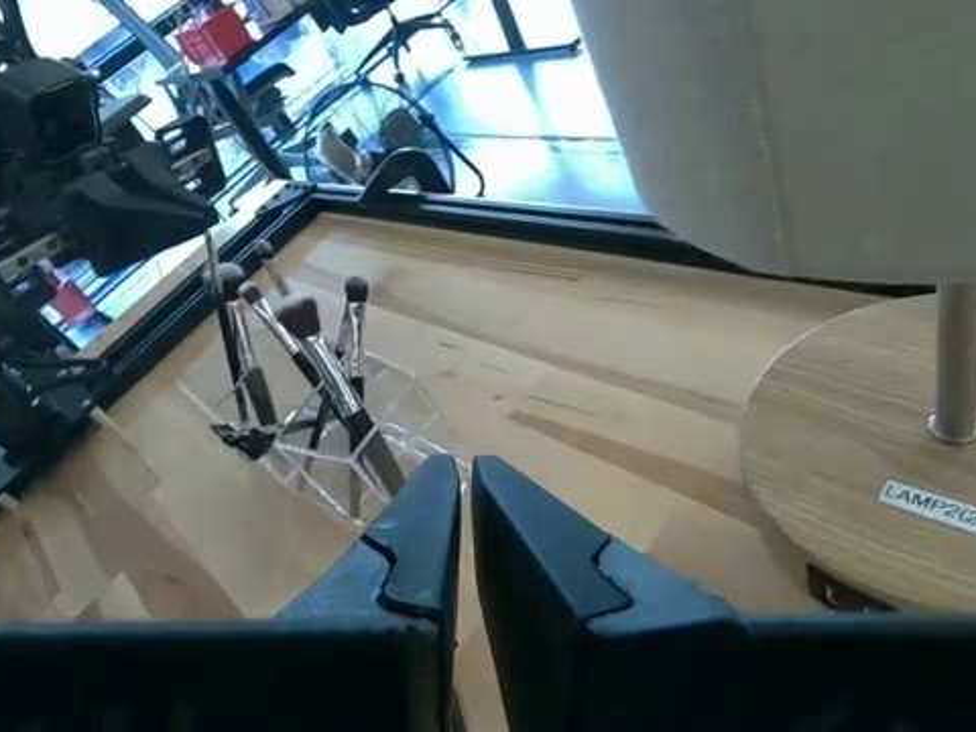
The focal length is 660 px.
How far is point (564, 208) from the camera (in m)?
0.469
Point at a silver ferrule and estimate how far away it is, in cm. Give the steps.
Pixel: (324, 358)
Endpoints: (311, 338), (352, 413)
Size in pixels = √((352 - 311)² + (413 - 338)²) = 85 px
True size ≈ 4.3 cm
Depth = focal length × true size / size in pixels = 660 × 4.3 / 85 = 33.4 cm
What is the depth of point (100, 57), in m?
2.890
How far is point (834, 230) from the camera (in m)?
0.113
